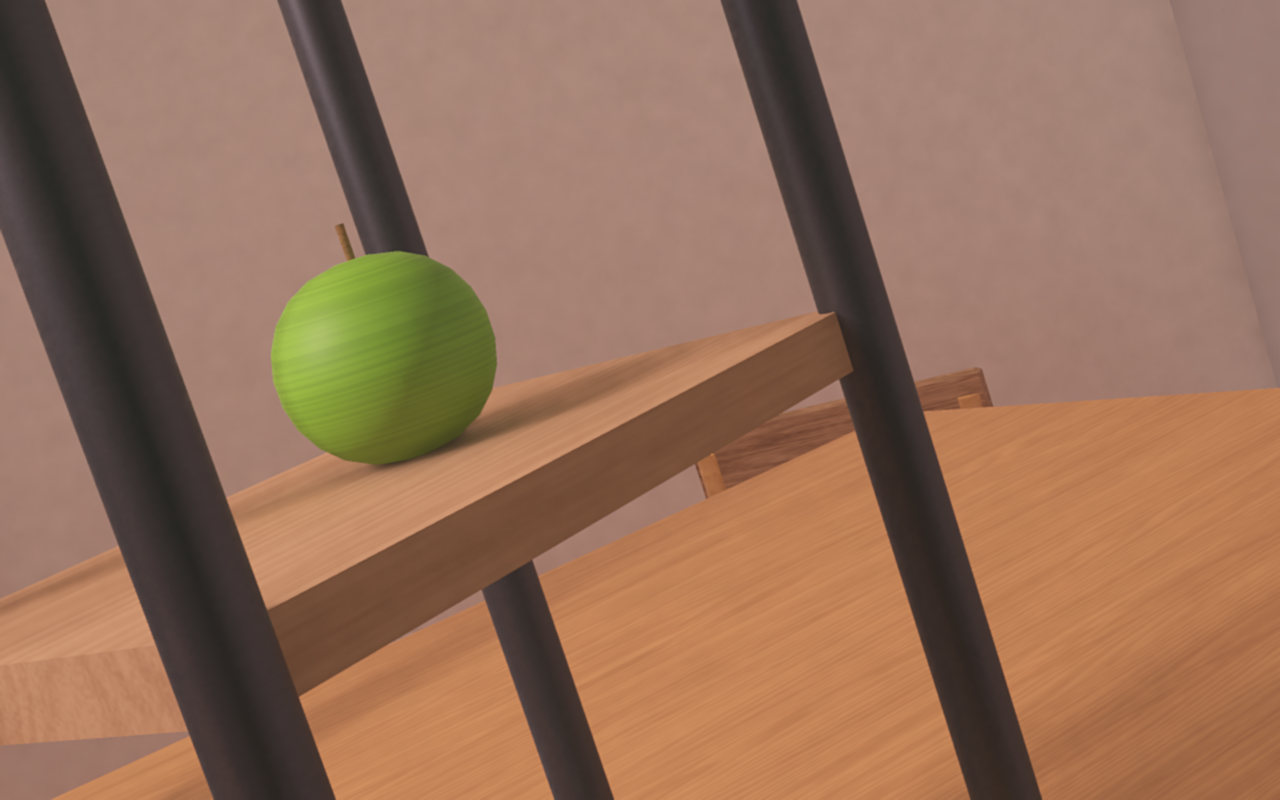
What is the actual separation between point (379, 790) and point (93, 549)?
8.845ft

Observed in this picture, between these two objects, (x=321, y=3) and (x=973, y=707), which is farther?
(x=321, y=3)

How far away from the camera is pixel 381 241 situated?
59.5cm

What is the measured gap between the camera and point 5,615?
0.437 metres

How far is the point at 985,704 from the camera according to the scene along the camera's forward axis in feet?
1.681

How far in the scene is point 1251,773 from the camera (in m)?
0.671

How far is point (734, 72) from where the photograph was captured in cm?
391.0

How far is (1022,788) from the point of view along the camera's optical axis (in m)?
0.517

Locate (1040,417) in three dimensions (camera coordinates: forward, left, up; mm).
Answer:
(1400, -319, -14)

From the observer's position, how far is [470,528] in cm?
37.4

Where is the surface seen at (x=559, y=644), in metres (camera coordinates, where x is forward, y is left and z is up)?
(0.622, 0.028, -0.087)

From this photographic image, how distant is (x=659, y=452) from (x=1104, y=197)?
3969mm

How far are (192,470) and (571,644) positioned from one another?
88.5cm

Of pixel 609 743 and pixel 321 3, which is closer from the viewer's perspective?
pixel 321 3

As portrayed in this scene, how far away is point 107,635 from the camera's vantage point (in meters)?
0.360

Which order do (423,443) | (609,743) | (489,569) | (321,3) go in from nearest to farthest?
1. (489,569)
2. (423,443)
3. (321,3)
4. (609,743)

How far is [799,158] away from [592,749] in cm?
24.2

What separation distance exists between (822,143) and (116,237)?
237 mm

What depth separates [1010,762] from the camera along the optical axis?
1.690 ft

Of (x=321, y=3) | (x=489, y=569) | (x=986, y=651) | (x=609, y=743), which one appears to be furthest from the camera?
(x=609, y=743)

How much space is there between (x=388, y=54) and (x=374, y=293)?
130.84 inches

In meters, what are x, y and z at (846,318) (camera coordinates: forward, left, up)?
(0.497, -0.058, 0.023)
